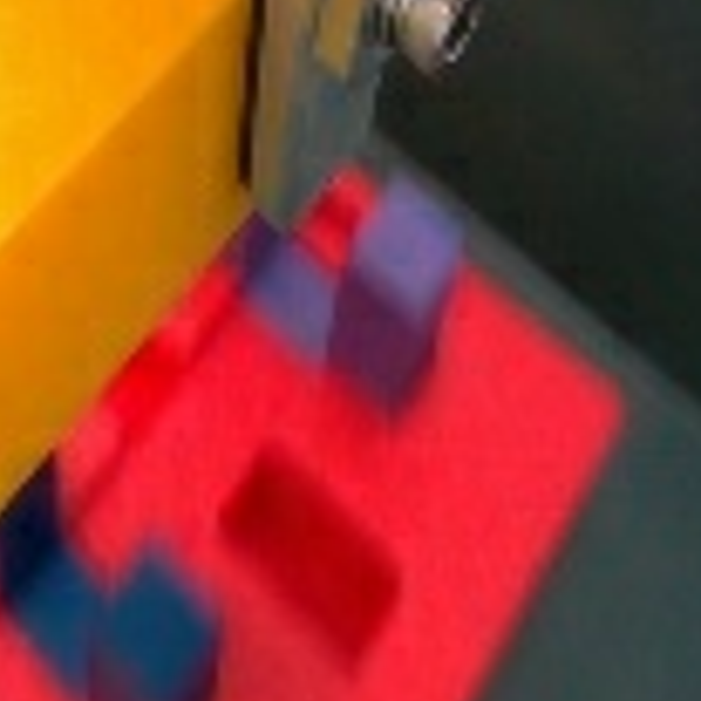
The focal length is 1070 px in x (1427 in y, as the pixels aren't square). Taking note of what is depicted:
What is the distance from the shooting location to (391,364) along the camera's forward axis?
0.386 metres

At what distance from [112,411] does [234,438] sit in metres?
0.047

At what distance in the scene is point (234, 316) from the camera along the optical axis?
42.3 cm

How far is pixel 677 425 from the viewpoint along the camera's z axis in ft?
1.627

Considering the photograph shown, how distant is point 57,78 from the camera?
113mm

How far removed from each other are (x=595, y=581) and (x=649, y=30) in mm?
164

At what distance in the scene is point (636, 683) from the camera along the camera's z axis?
445 mm

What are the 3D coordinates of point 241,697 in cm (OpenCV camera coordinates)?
(-3.7, 8.6, 35.6)

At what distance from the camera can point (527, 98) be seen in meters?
0.468

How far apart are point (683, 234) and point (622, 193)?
0.026 meters

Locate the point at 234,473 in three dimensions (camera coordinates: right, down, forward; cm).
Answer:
(-4.4, 3.4, 39.8)

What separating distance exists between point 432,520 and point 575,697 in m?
0.089

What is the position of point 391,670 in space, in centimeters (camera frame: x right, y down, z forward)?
(1.2, 8.0, 37.0)

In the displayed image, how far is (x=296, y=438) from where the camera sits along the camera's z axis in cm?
39.8

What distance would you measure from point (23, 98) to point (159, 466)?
0.289 meters

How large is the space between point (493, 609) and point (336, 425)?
0.072 meters

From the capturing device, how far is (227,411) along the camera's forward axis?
0.407 meters

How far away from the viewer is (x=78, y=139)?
111mm
